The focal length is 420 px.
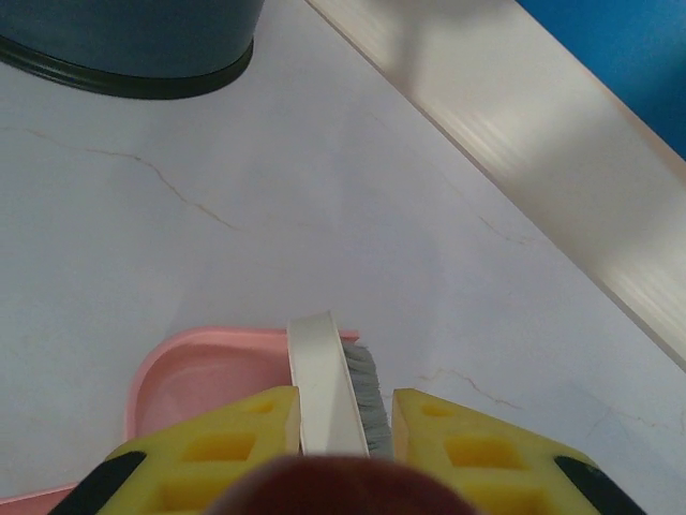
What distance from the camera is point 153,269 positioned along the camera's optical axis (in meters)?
0.219

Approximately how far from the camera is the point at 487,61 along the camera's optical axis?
40.7 cm

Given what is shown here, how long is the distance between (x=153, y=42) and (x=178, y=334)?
0.179m

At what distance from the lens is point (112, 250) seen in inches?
8.40

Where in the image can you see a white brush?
[319,376]

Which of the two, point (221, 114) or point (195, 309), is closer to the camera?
point (195, 309)

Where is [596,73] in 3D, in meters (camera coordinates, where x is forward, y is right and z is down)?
(0.370, 0.227, -0.163)

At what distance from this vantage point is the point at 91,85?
253 mm

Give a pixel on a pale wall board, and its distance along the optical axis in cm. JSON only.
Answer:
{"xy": [536, 140], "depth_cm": 42.2}

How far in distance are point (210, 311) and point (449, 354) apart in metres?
0.163

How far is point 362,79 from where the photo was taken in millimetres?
426

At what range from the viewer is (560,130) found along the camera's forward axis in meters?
0.408

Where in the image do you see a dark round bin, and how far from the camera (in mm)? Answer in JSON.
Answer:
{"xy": [129, 43], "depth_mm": 244}

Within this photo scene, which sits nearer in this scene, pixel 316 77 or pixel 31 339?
pixel 31 339

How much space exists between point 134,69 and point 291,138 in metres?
0.114

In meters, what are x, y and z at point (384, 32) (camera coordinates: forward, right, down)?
(0.440, 0.046, -0.236)

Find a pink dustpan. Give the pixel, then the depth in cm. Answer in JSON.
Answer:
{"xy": [191, 376], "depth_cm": 19.8}

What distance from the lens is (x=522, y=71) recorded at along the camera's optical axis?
0.397 meters

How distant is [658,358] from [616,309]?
0.062 metres

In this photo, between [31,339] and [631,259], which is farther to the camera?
[631,259]

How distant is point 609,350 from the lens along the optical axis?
0.390m
